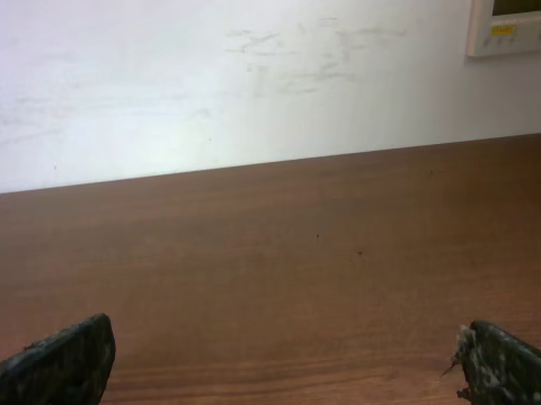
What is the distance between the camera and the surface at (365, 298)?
The camera is 0.330 m from the surface at (365, 298).
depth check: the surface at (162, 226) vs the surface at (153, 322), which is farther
The surface at (162, 226), by depth.
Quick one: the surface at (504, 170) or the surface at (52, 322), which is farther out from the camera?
The farther one is the surface at (504, 170).
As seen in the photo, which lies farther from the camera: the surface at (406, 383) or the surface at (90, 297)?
The surface at (90, 297) is farther.
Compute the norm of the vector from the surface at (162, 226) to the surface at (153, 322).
I'd say 0.168 m.
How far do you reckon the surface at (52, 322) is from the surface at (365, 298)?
~0.295 m
